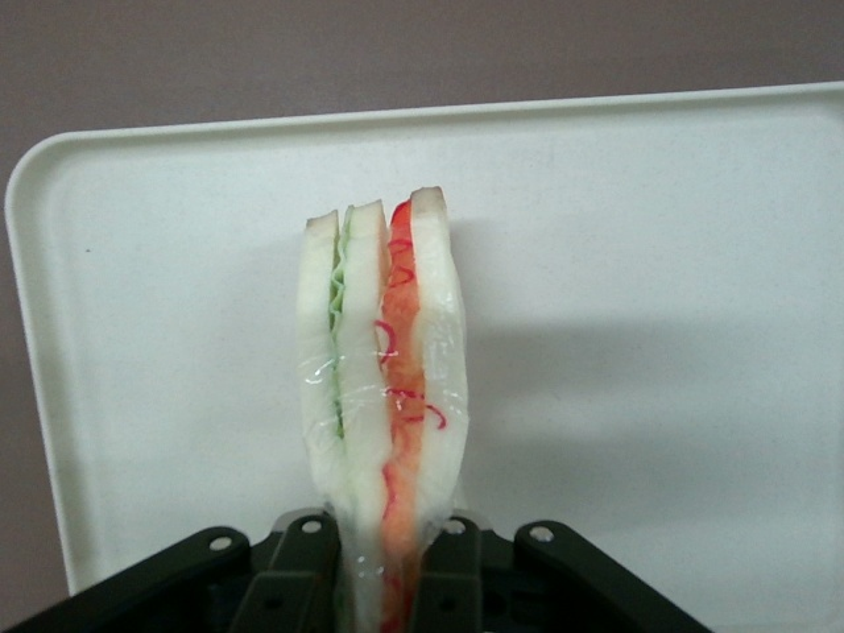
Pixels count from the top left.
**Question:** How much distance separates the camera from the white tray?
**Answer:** That's 22.7 cm.

